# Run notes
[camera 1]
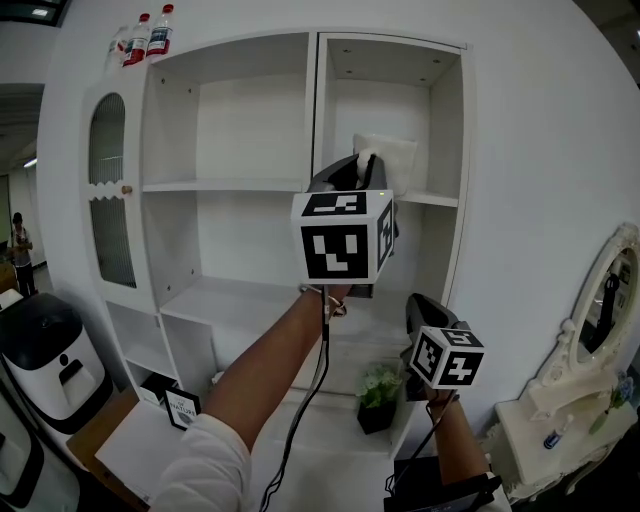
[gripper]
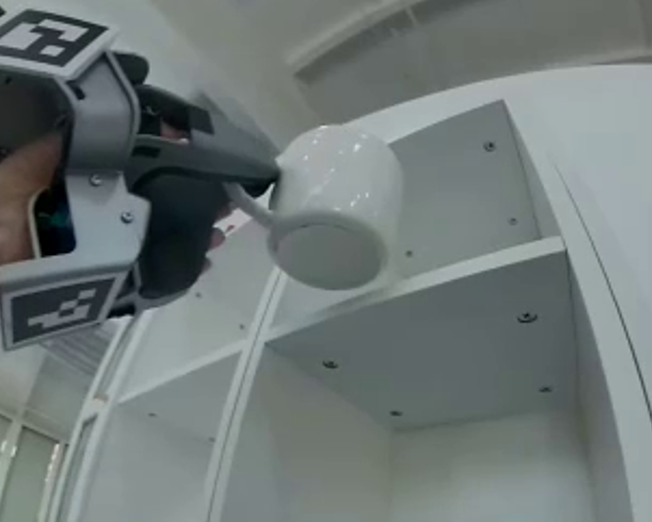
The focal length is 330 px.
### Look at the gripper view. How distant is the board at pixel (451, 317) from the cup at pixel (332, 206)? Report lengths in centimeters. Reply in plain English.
About 11.4 centimeters apart.

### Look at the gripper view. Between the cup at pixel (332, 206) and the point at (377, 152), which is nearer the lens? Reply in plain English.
The cup at pixel (332, 206), it seems.

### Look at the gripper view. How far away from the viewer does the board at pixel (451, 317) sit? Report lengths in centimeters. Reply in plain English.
It's roughly 22.9 centimeters from the lens.

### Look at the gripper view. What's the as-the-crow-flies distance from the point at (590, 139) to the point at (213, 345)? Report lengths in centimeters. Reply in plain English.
roughly 96.9 centimeters

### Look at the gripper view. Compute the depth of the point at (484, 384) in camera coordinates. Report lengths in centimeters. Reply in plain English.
Looks like 28.4 centimeters.

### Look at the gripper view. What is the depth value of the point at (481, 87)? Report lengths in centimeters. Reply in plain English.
I'd estimate 132.5 centimeters.

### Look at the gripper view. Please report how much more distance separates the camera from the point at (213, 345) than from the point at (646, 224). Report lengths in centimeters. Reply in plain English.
It's 36.2 centimeters deeper.

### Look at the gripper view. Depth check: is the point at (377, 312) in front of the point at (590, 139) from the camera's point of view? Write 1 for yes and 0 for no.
1

